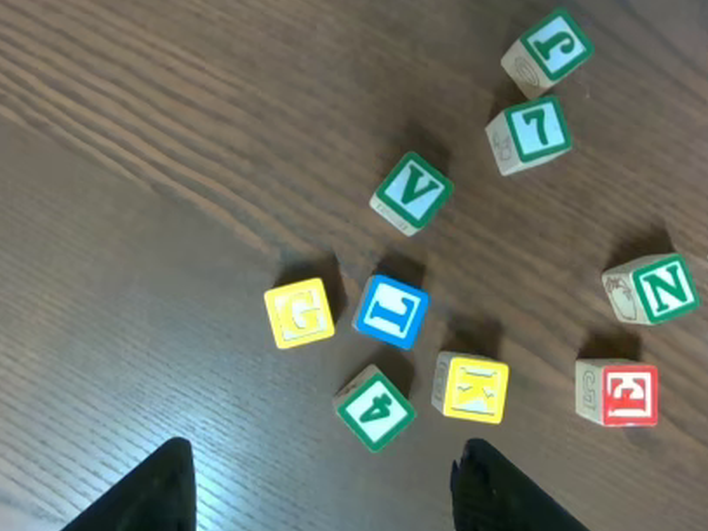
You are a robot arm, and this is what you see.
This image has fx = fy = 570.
1. Jaw opening for the yellow cube at (300, 312)? (in centimetres) Answer in a sentence.
My estimate is 3.0 cm.
2. In the real world, how wide is the blue-faced cube at (392, 309)? (in centimetres) Tell me briefly.
The blue-faced cube at (392, 309): about 3.1 cm.
